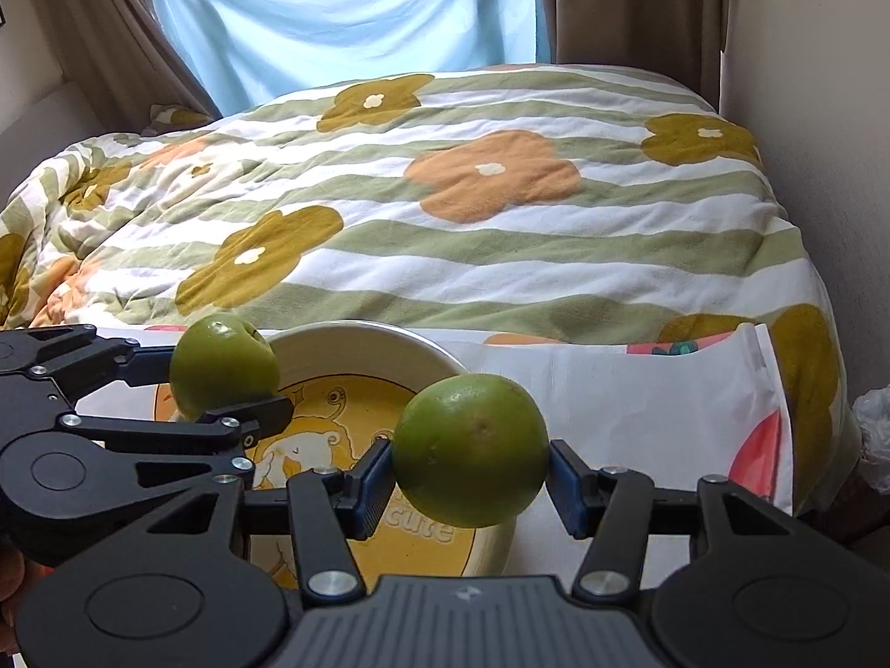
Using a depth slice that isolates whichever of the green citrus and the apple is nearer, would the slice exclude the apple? yes
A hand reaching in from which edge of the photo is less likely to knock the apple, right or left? right
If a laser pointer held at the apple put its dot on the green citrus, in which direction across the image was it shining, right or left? right
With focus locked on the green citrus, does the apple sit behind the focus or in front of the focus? behind the focus
